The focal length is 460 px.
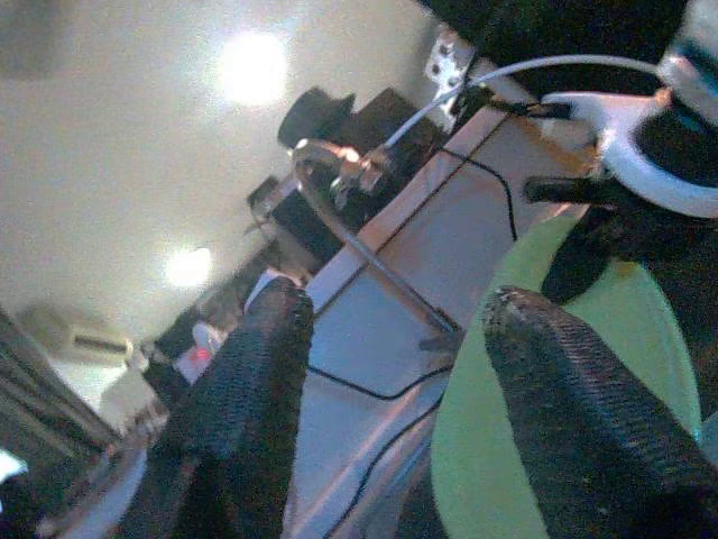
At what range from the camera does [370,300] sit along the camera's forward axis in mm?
640

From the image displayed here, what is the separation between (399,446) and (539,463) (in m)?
0.551

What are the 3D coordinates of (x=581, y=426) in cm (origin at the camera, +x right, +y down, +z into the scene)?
(3.1, 2.2, 6.5)

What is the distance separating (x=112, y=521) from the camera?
58.2cm

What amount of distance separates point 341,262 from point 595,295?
402 mm

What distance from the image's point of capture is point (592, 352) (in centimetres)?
7.3

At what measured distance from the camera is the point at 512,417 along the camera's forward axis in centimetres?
8.5

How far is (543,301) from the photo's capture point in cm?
9.0

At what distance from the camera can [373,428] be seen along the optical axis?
610mm

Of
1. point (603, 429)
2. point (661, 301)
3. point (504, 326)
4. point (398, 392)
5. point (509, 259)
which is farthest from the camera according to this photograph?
point (398, 392)

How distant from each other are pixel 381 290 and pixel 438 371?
0.133m

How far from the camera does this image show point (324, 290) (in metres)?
0.629

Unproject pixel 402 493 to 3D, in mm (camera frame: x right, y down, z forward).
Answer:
(41, 239, 495)

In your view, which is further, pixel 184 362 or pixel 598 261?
pixel 184 362

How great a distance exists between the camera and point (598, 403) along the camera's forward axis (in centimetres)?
6.5

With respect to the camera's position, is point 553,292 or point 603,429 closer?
point 603,429

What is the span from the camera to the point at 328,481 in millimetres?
588

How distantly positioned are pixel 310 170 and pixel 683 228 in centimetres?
39.9

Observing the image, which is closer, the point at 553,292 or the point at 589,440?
the point at 589,440

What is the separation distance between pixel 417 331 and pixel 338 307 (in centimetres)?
11.5

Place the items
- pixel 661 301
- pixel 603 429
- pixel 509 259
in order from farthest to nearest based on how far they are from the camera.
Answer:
pixel 509 259
pixel 661 301
pixel 603 429

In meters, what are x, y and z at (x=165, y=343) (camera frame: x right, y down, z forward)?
(-0.301, 0.108, 0.697)

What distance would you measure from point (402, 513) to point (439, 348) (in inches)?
7.38
